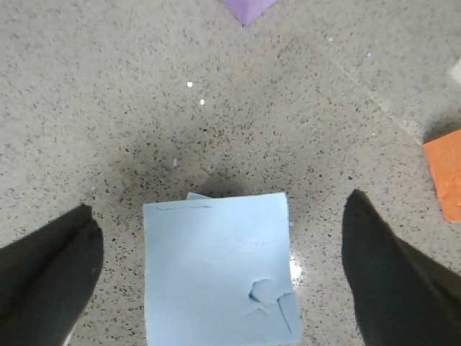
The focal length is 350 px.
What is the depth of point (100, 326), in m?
0.244
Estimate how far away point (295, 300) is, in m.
0.142
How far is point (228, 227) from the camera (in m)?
0.145
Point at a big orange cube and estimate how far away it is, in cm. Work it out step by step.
Location: (442, 151)
Edge pixels: (442, 137), (442, 210)
Size in pixels = 210 − 137 = 73 px
Physical size ≈ 5.7 cm
Depth = focal length × physical size ÷ size in pixels = 350 × 5.7 ÷ 73 = 27.3 cm
